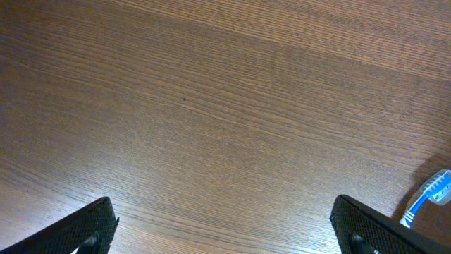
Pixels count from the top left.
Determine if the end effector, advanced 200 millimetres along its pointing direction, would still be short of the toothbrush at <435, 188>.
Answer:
No.
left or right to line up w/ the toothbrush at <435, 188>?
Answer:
Right, no doubt.
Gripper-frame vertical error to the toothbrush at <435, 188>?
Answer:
You'd move 98 millimetres down.
